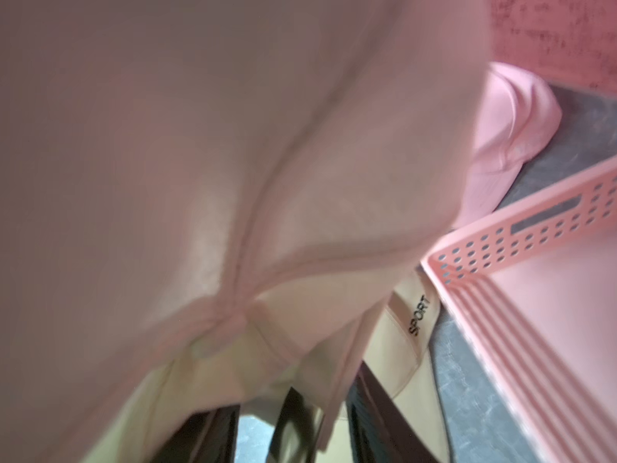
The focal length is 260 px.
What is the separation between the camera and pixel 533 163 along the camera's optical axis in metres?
0.39

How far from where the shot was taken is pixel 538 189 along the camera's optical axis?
1.191ft

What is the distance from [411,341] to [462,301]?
3.33 inches

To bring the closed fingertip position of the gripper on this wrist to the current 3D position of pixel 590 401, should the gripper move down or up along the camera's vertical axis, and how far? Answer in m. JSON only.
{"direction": "down", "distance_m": 0.083}

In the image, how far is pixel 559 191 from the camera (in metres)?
0.27

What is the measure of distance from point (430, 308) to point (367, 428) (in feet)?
0.88

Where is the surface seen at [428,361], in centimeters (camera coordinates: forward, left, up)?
(29.7, -12.9, -13.2)

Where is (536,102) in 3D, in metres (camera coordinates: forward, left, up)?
(0.365, -0.301, 0.160)

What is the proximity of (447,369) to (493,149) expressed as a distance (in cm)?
27.0

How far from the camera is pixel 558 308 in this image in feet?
0.92

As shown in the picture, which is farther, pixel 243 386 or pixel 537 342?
pixel 537 342

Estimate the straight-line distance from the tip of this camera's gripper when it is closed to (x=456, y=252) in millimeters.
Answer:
257

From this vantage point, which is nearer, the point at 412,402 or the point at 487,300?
the point at 412,402

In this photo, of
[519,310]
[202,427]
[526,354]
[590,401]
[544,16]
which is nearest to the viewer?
[202,427]

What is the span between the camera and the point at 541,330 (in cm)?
27.8

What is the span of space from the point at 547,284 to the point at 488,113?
8.26 inches

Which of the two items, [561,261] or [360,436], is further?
[561,261]

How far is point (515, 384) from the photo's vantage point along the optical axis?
263 mm

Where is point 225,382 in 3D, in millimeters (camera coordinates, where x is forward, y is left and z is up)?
(69, 22, -37)

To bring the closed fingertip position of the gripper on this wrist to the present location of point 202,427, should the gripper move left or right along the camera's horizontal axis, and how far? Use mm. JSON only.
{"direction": "left", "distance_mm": 19}

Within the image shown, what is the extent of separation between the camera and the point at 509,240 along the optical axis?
0.969ft

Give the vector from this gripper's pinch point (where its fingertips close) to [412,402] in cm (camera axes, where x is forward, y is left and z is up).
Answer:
(18.1, -11.1, -11.3)

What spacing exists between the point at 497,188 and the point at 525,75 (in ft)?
0.48

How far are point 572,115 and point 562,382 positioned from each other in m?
0.36

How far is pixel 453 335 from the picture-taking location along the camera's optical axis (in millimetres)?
308

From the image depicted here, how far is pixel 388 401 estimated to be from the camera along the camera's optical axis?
0.08 metres

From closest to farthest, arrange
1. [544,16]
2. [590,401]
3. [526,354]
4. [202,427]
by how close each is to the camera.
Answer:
[202,427] < [590,401] < [526,354] < [544,16]
